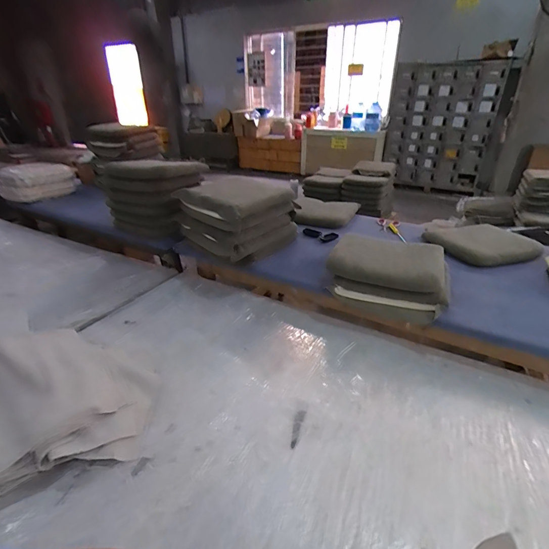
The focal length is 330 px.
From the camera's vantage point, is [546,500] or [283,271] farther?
[283,271]

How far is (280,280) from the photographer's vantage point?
1579 mm

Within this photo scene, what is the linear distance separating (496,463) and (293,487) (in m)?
0.54

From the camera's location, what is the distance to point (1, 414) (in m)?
0.90

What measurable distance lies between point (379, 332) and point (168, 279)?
1.10m

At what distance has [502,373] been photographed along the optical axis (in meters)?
1.16

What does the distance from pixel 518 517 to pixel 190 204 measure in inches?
60.52

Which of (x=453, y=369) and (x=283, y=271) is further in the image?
(x=283, y=271)

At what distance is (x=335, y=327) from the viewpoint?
139.2 cm

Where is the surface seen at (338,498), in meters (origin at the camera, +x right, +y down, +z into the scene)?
(0.154, 0.538, 0.796)

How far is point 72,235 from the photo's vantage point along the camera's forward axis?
235.4 cm

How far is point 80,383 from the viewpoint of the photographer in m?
0.99

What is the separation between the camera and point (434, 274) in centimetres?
119.1

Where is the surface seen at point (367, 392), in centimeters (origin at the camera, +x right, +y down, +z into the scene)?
(29.7, 37.8, 106.1)

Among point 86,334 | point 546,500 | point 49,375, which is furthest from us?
point 86,334

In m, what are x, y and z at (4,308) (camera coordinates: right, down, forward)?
(-1.234, 0.154, 1.514)

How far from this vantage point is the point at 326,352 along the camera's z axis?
4.063ft

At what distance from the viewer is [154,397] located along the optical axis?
103.0 centimetres

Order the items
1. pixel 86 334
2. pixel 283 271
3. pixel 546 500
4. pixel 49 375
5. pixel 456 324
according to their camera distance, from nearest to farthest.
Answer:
pixel 546 500 < pixel 49 375 < pixel 456 324 < pixel 86 334 < pixel 283 271

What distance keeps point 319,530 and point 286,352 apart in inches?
22.98

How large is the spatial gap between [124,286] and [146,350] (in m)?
0.60

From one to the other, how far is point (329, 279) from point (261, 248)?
14.38 inches

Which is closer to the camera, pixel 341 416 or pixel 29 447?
pixel 29 447
